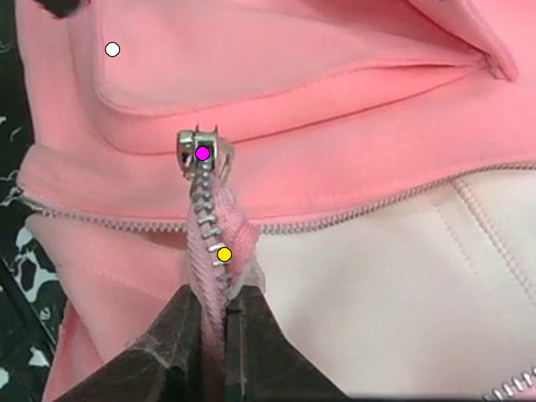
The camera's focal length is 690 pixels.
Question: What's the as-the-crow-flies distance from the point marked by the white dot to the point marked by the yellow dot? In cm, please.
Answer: 22.0

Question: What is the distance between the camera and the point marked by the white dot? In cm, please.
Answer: 32.3

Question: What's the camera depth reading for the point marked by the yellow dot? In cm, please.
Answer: 12.9

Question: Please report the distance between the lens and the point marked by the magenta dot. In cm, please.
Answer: 13.8

